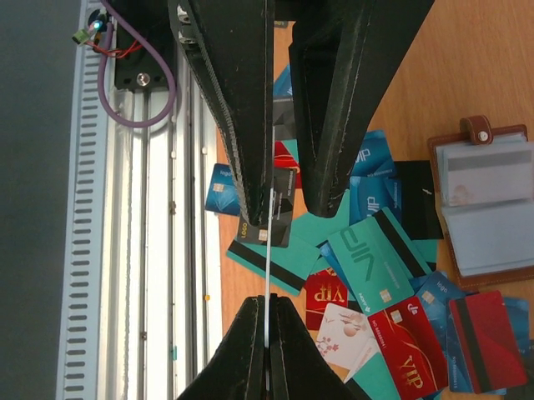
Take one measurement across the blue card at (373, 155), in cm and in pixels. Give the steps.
True size ≈ 5.1 cm
Edge pixels: (373, 131), (373, 176)
Apparent size = 176 − 131 = 45 px
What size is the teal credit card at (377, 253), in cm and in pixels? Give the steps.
True size ≈ 8.4 cm
Edge pixels: (361, 221), (401, 300)
Apparent size = √((401 − 361)² + (300 − 221)²) = 89 px
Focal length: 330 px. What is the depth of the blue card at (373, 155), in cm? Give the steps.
Depth = focal length × true size / apparent size = 330 × 5.1 / 45 = 37.4 cm
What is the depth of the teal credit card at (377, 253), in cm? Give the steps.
Depth = focal length × true size / apparent size = 330 × 8.4 / 89 = 31.1 cm
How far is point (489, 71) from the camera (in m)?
0.368
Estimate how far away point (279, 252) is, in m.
0.337
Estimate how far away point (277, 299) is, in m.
0.087
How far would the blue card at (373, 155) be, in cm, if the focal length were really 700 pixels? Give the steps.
Depth = focal length × true size / apparent size = 700 × 5.1 / 45 = 79.3 cm
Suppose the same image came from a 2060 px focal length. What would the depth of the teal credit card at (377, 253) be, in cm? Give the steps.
Depth = focal length × true size / apparent size = 2060 × 8.4 / 89 = 194.4 cm
